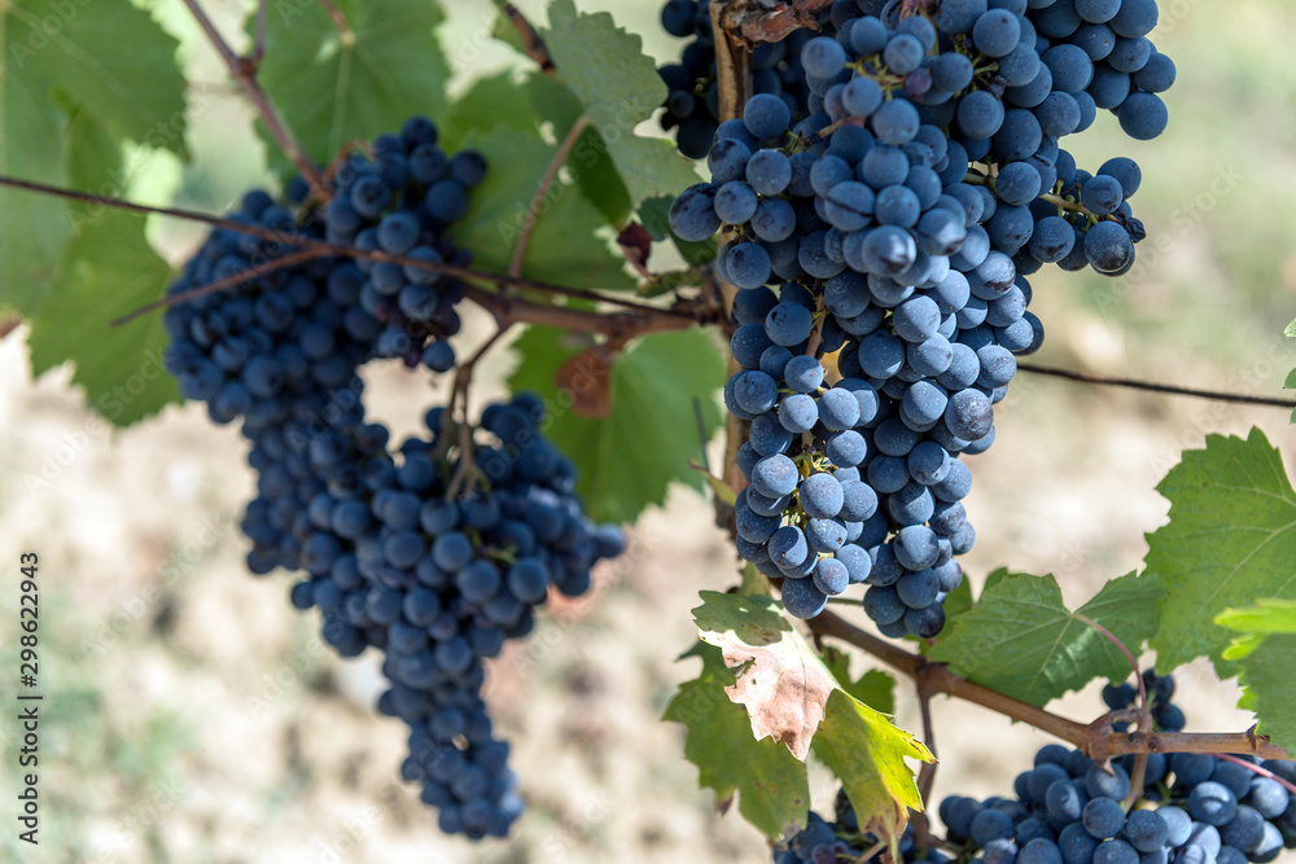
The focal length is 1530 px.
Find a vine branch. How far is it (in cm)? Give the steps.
Position in the image: (1038, 716)
Edge pixels: (813, 631), (1287, 755)
Size in the image = sqrt((1287 - 813)**2 + (755 - 631)**2) = 490 px
Physical size ~ 13.0 cm
Distance = focal length * physical size / size in the image = 1530 * 13.0 / 490 = 40.6 cm
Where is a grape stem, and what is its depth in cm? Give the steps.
Position in the image: (1142, 711)
Edge pixels: (1111, 631), (1137, 802)
Size in the image = sqrt((1137 - 1111)**2 + (802 - 631)**2) = 173 px
Physical size ~ 4.5 cm
Distance = focal length * physical size / size in the image = 1530 * 4.5 / 173 = 39.8 cm
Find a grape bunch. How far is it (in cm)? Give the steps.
Position in the image: (367, 496)
Edge pixels: (300, 185), (507, 828)
Size in the image = sqrt((507 - 300)**2 + (828 - 185)**2) = 675 px
Physical size ~ 22.4 cm
Distance = focal length * physical size / size in the image = 1530 * 22.4 / 675 = 50.8 cm
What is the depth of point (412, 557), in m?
0.485
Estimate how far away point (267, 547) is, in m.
0.558
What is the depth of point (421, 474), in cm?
49.5
